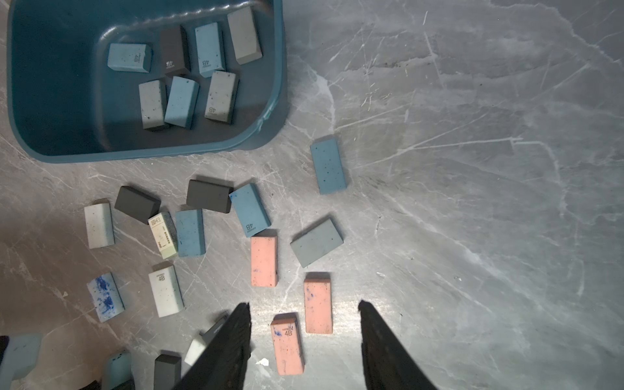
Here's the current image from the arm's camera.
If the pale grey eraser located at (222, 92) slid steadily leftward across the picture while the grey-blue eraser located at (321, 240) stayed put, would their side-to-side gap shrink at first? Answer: no
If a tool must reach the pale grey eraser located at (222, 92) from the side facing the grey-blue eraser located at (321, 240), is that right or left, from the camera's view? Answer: right
